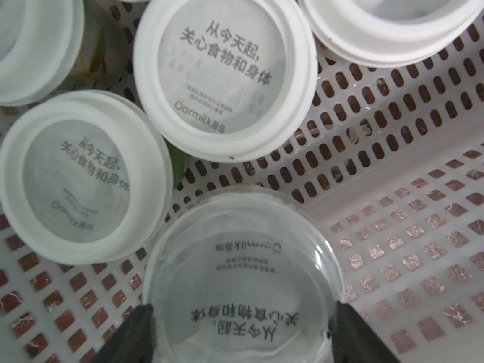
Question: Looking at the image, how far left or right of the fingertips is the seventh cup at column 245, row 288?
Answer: 0.1 cm right.

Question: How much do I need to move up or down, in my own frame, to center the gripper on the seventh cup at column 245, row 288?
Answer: 1.4 cm up.

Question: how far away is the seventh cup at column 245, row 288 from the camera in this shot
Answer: About 8.8 cm.

